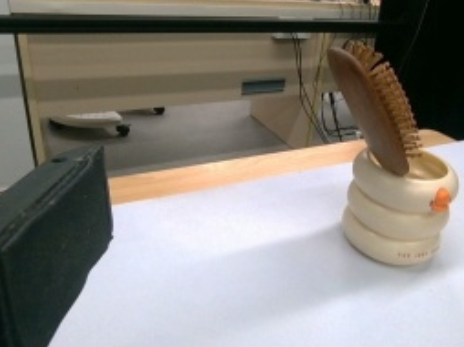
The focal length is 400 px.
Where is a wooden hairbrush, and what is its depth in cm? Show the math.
Location: (364, 75)
Edge pixels: (355, 117), (404, 93)
Apparent size = √((404 − 355)² + (117 − 93)²) = 55 px
True size ≈ 4.6 cm
Distance from the camera = focal length × true size / apparent size = 400 × 4.6 / 55 = 33.5 cm
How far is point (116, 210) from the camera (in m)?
0.444
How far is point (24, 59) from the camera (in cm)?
126.8
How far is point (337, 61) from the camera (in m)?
0.337
